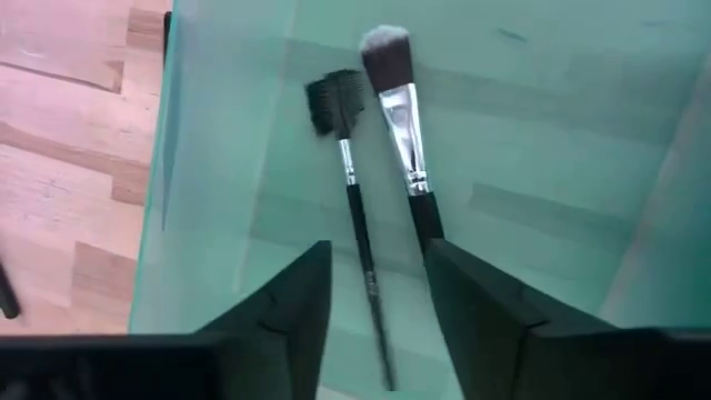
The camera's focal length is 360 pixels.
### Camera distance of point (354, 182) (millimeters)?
169

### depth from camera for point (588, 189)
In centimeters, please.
15.1

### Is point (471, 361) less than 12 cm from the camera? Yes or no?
yes

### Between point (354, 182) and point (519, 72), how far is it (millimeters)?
84

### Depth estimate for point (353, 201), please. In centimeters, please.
16.9

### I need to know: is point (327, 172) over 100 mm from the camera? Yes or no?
yes

